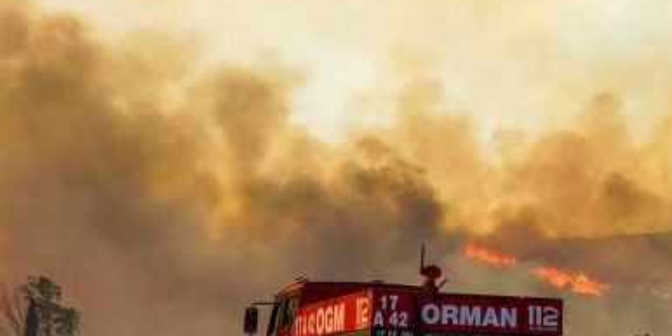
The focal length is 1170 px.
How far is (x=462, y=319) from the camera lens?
1684cm

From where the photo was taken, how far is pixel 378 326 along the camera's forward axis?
53.0 feet

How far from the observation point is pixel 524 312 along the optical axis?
17.3m

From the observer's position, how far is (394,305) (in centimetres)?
1627

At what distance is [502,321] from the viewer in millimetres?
17141

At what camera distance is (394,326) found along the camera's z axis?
16.2 meters

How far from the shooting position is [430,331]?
54.3 ft

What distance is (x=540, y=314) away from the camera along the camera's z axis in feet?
57.1

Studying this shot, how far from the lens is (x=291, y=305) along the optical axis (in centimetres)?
2066
